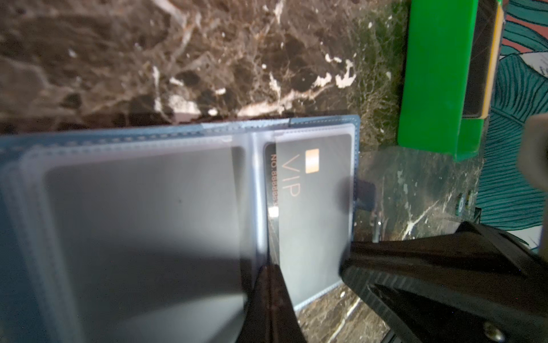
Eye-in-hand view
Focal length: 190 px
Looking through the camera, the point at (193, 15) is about sixty-seven millimetres away.
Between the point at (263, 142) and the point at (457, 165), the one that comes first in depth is the point at (263, 142).
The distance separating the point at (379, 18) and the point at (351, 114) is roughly sixty-seven millimetres.
